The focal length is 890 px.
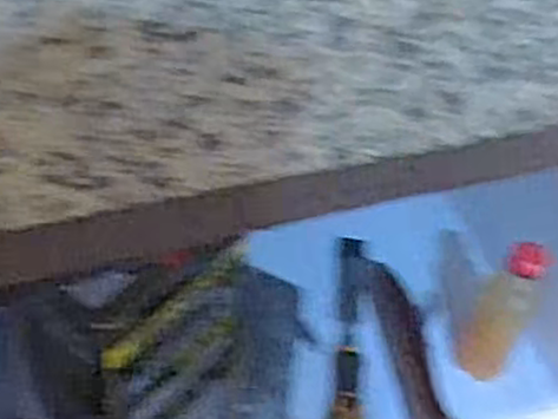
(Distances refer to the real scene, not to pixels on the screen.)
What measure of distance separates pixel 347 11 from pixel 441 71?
60 millimetres

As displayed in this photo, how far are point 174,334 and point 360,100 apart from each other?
395 mm

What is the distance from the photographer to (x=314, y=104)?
1.136 feet

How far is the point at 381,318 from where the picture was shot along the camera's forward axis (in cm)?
93.5

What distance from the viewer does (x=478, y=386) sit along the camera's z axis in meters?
0.864

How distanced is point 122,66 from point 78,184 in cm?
5.7

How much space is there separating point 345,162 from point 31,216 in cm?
13.2

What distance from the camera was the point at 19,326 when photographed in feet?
2.412

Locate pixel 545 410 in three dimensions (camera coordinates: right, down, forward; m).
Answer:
(0.253, 0.190, 0.857)

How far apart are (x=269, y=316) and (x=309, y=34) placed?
55.1 centimetres

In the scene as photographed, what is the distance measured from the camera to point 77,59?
29.4 centimetres

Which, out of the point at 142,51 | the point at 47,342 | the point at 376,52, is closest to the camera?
the point at 142,51

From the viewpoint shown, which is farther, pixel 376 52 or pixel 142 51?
pixel 376 52

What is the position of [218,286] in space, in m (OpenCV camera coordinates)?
(-0.049, 0.062, 0.730)

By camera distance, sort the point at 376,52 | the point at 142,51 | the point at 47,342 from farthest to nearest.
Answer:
the point at 47,342 → the point at 376,52 → the point at 142,51

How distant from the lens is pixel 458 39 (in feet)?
1.132

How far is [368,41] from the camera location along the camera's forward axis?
330 mm

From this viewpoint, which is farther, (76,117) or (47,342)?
(47,342)

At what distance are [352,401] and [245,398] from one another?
0.103 metres

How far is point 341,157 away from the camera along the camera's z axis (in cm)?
38.1

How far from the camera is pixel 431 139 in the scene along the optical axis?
0.390 metres

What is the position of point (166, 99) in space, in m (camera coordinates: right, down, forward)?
(-0.040, -0.039, 0.318)
